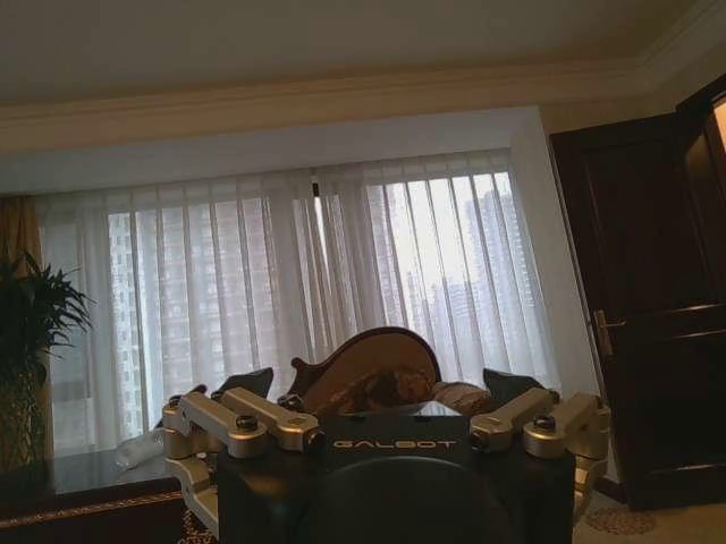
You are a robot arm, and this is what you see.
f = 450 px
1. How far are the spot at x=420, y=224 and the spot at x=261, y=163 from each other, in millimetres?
Best guess: 1260 mm.
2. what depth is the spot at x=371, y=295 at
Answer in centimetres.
Roughly 330.9 cm.
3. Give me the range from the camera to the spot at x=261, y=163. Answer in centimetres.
302.5 cm.
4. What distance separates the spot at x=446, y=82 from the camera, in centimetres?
258.2 cm, roughly.
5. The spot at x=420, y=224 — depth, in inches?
134.8 in.
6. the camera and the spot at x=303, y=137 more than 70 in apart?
yes
